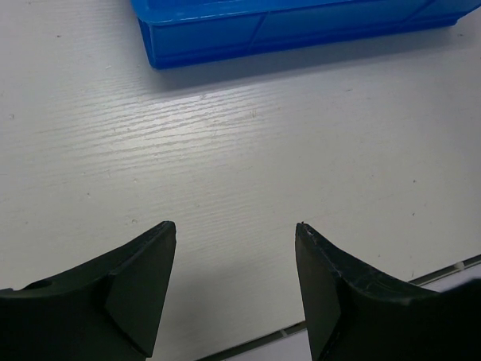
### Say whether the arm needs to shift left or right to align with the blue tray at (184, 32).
left

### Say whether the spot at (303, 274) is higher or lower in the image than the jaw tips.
lower

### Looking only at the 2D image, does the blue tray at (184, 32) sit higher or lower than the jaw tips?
higher

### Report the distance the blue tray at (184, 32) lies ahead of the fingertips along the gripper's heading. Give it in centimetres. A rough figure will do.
14

